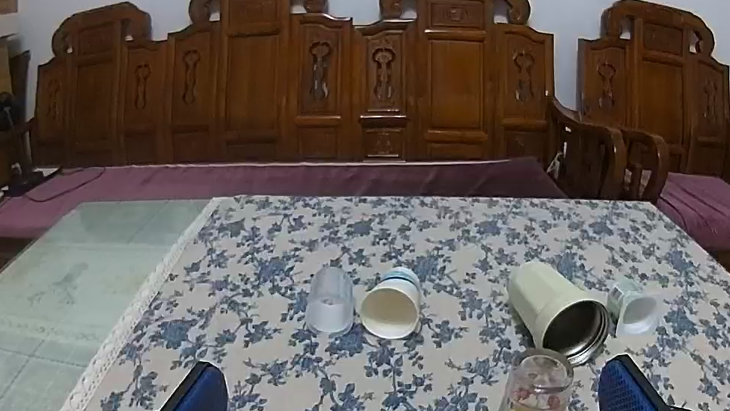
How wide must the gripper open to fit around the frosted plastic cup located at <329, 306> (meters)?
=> 0.056 meters
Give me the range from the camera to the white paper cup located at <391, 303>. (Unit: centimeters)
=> 54.7 centimeters
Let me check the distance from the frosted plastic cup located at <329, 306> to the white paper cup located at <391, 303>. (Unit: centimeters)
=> 7.5 centimeters
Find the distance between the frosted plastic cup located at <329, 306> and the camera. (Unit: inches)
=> 21.4 inches
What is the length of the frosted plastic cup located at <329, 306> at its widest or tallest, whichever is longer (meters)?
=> 0.086 meters
